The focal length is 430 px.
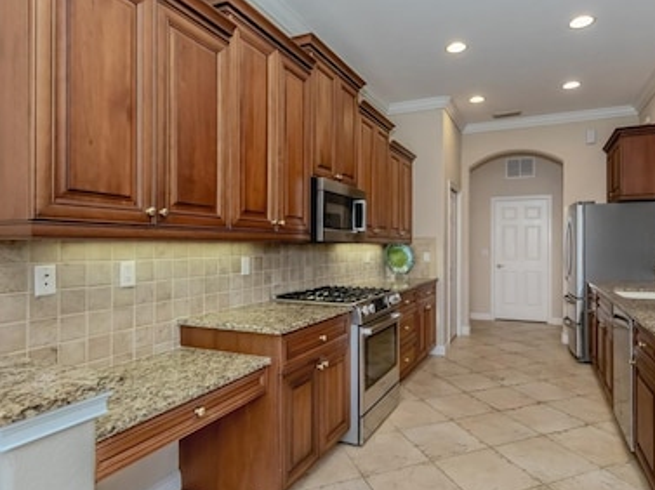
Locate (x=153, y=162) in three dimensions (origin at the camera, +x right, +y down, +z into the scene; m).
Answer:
(-0.64, -0.31, 1.72)

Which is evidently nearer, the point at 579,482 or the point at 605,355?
the point at 579,482

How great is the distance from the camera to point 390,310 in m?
3.22

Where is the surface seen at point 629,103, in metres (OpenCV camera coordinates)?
(3.69, -1.72, 4.78)

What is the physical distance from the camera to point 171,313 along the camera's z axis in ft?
7.34

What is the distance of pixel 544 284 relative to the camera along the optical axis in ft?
21.4

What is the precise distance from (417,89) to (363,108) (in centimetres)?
142

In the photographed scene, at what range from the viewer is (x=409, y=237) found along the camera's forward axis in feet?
15.7

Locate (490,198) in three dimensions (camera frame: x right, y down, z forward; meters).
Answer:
(2.81, -0.78, 6.96)

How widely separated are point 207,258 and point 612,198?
4391 millimetres

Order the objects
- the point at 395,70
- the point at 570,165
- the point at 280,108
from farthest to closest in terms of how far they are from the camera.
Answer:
the point at 570,165 → the point at 395,70 → the point at 280,108

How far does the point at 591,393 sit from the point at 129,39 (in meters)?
4.08

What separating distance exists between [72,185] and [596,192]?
567 cm

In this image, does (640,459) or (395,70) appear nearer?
(640,459)

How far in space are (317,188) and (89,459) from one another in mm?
1968

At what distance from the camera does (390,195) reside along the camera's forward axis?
4204 millimetres

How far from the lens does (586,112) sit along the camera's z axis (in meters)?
5.10

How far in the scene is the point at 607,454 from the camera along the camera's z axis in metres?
2.46

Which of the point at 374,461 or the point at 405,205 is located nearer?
the point at 374,461

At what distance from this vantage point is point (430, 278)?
15.8ft

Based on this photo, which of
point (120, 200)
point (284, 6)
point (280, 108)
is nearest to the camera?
point (120, 200)

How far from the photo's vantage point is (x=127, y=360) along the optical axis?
2.03 meters

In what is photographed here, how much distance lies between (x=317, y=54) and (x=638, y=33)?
8.64 ft
